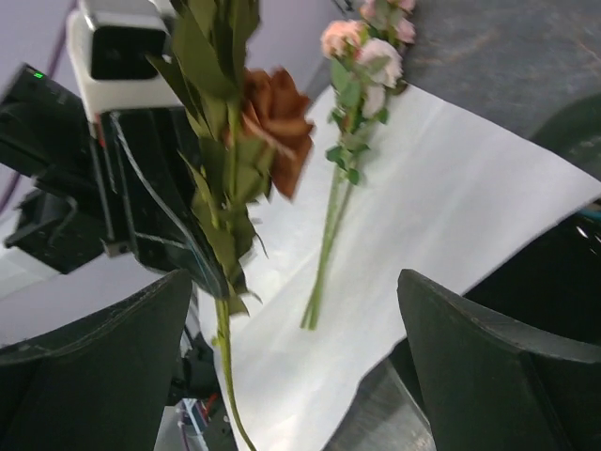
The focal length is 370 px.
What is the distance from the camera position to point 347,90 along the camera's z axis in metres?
0.56

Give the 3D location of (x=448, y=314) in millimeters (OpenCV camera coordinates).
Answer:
(41, 24, 100)

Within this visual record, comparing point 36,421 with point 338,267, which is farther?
point 338,267

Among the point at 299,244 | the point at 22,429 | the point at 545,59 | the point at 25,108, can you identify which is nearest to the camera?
the point at 22,429

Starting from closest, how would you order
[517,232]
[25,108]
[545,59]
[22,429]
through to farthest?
[22,429], [25,108], [517,232], [545,59]

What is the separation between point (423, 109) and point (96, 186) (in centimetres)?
44.5

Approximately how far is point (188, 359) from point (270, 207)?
311 mm

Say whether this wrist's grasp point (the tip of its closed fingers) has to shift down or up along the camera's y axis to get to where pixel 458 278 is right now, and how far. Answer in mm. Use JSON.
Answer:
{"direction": "down", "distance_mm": 28}

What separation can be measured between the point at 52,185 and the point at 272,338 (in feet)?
1.29

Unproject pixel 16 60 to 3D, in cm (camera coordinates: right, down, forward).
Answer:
(-44.3, -26.0, 57.0)

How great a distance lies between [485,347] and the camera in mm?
80

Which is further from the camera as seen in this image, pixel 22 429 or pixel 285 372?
pixel 285 372

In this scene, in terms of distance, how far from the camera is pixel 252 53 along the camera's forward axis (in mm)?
753

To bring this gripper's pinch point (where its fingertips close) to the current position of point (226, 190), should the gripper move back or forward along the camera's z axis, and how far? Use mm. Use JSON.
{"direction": "forward", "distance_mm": 28}

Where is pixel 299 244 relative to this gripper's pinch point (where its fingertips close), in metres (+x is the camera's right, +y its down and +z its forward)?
(0.002, 0.010, 0.471)

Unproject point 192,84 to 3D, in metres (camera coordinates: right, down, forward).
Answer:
(-0.045, -0.060, 0.154)

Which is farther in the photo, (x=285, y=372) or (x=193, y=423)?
(x=193, y=423)

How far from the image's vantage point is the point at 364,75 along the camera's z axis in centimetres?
55.3

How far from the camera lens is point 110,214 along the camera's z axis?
0.24 metres

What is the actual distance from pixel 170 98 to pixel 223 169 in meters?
0.10

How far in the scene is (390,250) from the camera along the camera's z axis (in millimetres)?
472

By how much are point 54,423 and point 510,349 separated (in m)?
0.09

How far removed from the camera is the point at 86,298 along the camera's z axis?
0.79 metres

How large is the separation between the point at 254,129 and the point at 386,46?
0.47 m

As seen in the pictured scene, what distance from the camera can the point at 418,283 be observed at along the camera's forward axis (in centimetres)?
12.5

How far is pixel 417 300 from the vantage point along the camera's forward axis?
125 millimetres

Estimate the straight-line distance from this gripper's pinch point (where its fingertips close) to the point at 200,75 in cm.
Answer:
9.2
